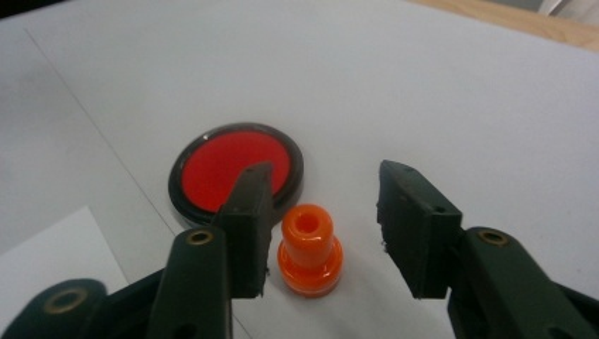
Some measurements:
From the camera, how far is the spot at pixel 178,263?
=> about 60 millimeters
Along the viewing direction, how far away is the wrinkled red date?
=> wrinkled red date not found
